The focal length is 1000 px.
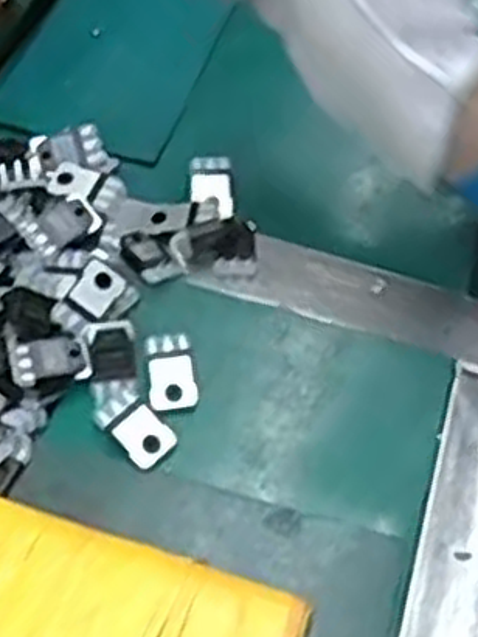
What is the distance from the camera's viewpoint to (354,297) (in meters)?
0.374

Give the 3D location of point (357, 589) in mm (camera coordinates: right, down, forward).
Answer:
(37, 83, 319)

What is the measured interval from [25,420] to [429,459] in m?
0.136

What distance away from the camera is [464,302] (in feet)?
1.232

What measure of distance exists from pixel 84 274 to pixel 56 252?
14 mm

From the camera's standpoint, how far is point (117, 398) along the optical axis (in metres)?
0.350

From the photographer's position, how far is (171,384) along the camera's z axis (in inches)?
13.90

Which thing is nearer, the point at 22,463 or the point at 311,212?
the point at 22,463

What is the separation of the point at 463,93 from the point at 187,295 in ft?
0.419

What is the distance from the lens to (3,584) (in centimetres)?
30.7

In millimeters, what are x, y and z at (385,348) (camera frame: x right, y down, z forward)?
(53, 11, 363)

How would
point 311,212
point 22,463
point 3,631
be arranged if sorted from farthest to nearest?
point 311,212
point 22,463
point 3,631

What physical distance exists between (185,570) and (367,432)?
0.263 feet

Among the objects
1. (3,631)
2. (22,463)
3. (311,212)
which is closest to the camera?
(3,631)

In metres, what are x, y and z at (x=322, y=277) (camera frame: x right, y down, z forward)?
(0.031, -0.016, 0.377)

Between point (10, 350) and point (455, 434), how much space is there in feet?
0.510

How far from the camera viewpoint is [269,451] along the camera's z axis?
1.143ft

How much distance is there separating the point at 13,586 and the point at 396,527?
0.395ft

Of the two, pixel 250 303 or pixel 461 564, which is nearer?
pixel 461 564

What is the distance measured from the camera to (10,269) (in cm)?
36.8

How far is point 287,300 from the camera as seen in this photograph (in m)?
0.372

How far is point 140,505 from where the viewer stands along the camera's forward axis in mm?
333
